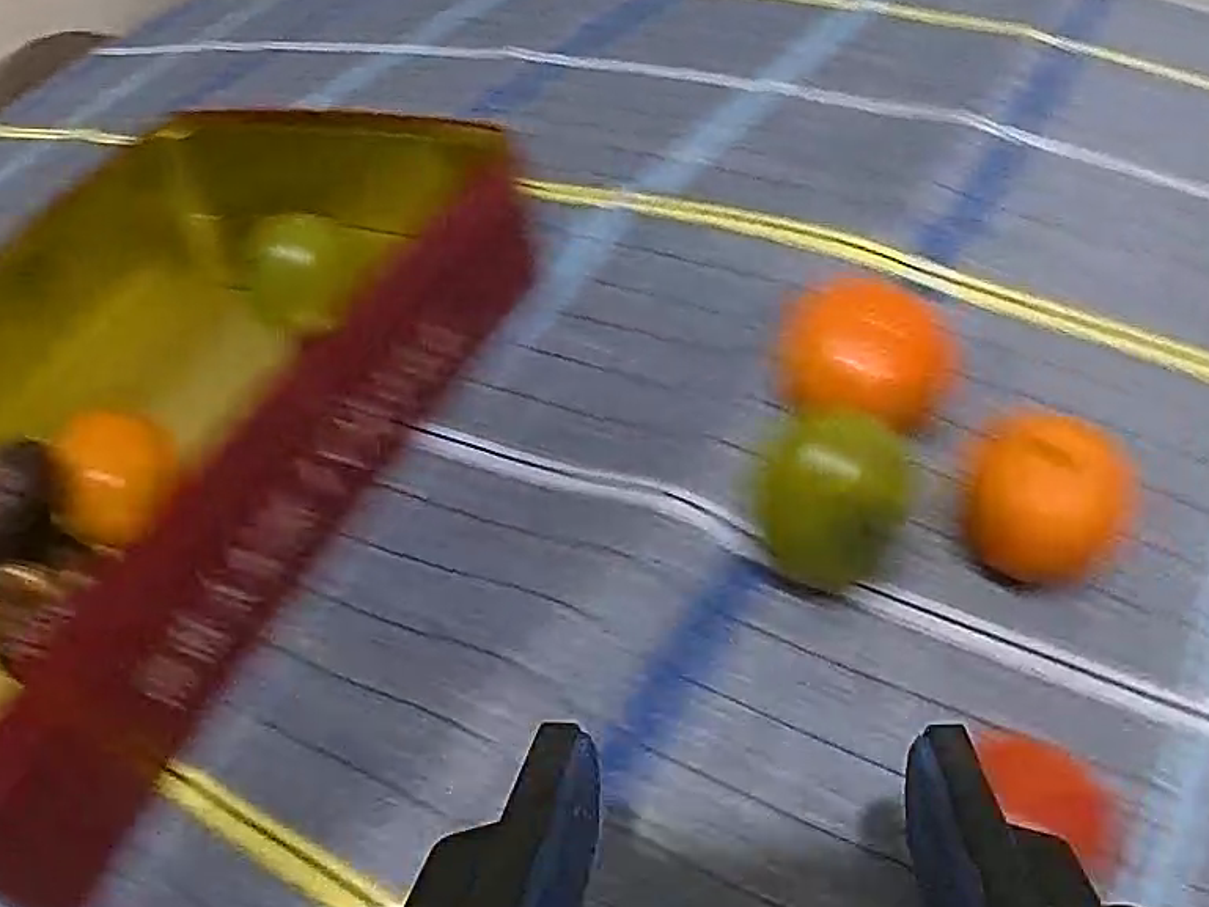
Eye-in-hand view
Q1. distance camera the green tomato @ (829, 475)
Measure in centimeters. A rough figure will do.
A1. 19

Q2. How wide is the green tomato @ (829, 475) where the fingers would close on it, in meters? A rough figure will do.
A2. 0.03

